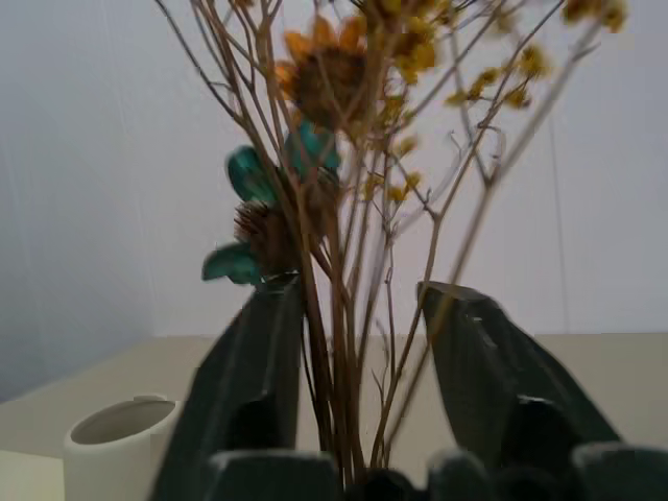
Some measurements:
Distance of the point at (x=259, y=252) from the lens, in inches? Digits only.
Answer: 4.5
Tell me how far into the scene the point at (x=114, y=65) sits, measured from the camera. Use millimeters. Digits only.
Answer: 786
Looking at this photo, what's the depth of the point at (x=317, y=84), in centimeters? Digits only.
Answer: 10.3
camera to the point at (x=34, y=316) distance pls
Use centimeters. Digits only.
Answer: 94.2
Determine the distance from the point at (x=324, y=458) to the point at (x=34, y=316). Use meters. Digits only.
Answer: 1.129
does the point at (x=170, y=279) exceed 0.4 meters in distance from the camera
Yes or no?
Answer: yes
